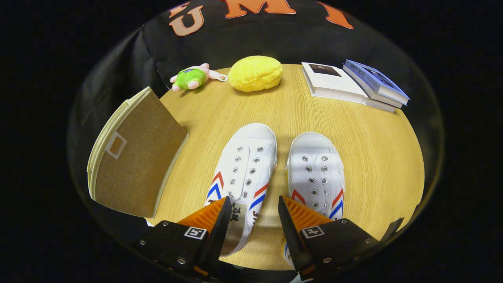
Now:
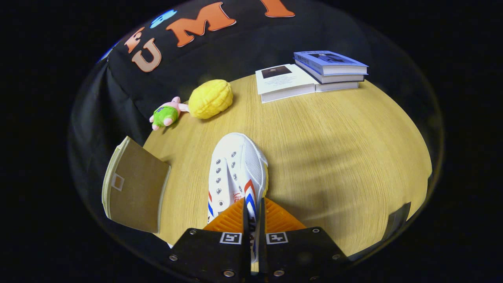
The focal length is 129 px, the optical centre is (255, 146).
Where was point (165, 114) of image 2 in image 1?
[192, 76]
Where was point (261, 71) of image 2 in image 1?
[308, 64]
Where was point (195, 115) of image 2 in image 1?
[237, 84]
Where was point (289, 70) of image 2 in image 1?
[338, 74]
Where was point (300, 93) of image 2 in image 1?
[349, 99]
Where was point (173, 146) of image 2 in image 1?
[196, 111]
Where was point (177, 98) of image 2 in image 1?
[207, 65]
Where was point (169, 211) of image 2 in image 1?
[174, 192]
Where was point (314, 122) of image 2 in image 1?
[362, 132]
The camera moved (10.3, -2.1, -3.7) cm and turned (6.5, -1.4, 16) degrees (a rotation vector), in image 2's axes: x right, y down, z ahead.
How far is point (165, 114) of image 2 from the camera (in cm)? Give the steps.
Same point in image 1: (192, 76)
Lens distortion: too large to triangulate
Estimated depth ~ 46.0 cm
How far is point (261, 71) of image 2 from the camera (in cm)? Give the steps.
Same point in image 1: (308, 64)
Lens distortion: too large to triangulate
Estimated depth ~ 47.1 cm
